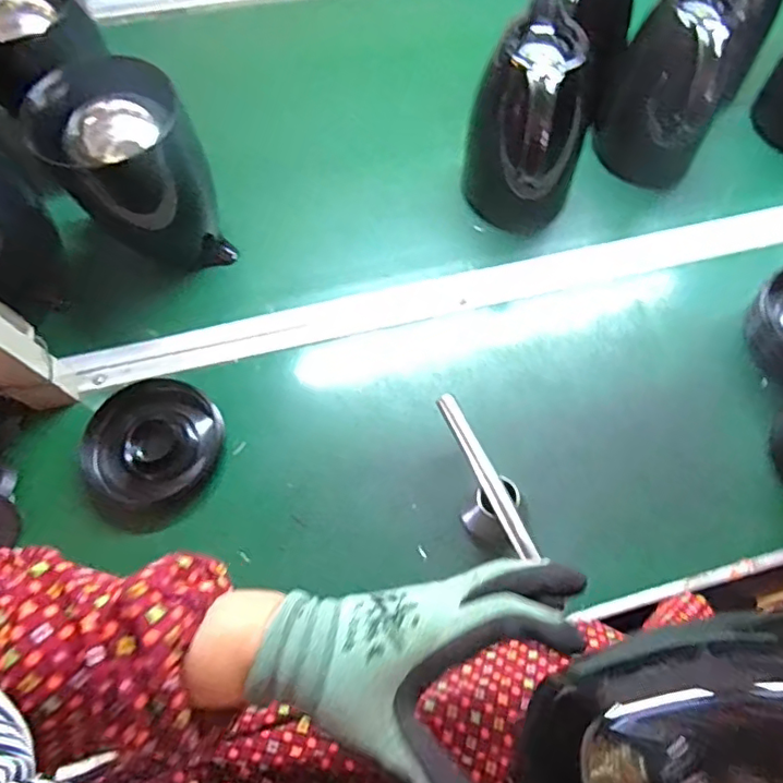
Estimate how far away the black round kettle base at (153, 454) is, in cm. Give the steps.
Endpoints: (81, 445), (225, 445)
Actual size ≈ 13.7 cm
Size in the image = 225 - 81 = 144 px
Focal length ≈ 610 px
Distance from the camera = focal length · actual size / size in the image = 610 · 13.7 / 144 = 58.0 cm
